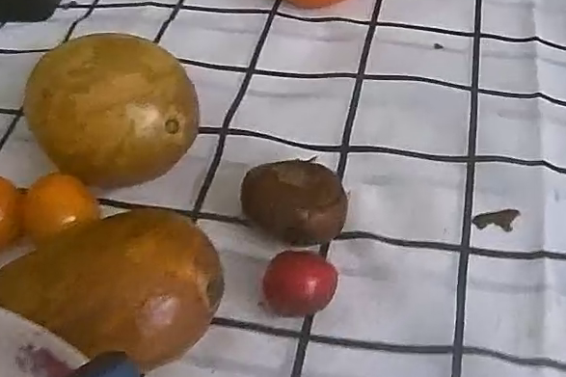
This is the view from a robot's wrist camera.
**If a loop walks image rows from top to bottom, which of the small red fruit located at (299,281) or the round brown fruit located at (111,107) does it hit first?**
the round brown fruit

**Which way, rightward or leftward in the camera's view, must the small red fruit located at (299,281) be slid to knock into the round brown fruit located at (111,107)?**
leftward

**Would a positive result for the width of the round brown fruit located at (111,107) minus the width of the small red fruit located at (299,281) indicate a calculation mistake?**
no

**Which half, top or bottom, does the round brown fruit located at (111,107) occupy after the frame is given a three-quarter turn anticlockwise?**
top

